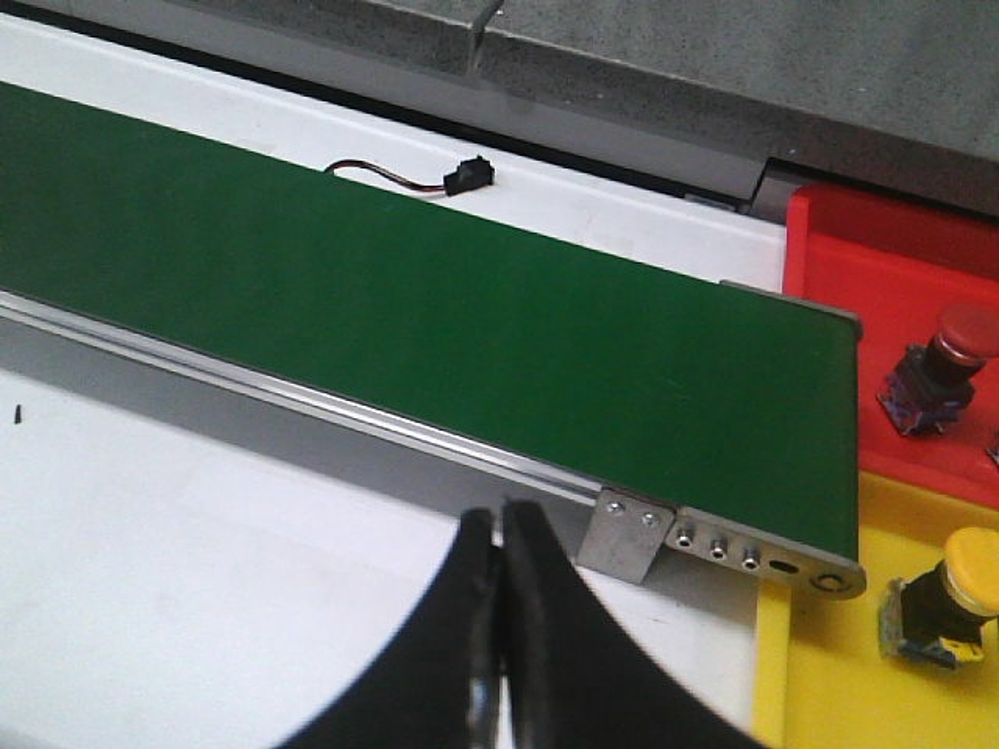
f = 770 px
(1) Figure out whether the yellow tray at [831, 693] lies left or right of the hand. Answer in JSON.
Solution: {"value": "right"}
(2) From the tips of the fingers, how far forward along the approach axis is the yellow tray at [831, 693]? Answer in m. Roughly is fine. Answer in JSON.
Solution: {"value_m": 0.18}
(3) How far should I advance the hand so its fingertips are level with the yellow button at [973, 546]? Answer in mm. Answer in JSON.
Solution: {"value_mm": 178}
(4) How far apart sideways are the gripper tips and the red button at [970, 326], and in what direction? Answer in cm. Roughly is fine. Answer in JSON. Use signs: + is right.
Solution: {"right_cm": 25}
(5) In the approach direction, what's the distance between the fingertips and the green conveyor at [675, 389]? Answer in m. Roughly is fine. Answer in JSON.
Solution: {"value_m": 0.25}
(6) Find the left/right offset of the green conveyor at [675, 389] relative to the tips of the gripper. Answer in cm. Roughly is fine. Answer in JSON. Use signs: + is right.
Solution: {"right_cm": 8}
